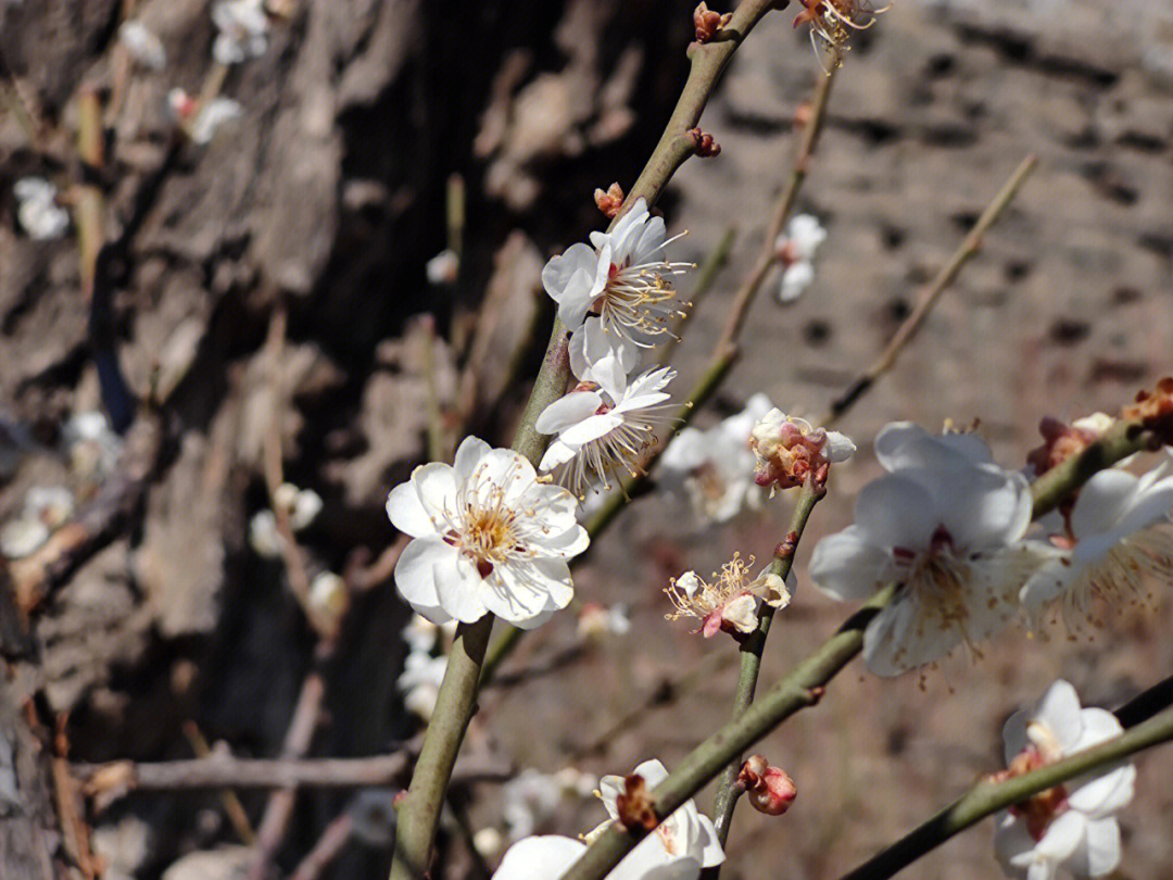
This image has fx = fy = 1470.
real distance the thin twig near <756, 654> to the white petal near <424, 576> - 43 mm
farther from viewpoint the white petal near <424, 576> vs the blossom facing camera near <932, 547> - the white petal
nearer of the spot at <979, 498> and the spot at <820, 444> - the spot at <979, 498>
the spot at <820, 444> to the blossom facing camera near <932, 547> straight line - 27 mm
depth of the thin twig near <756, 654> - 179 mm
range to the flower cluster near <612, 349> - 186 mm
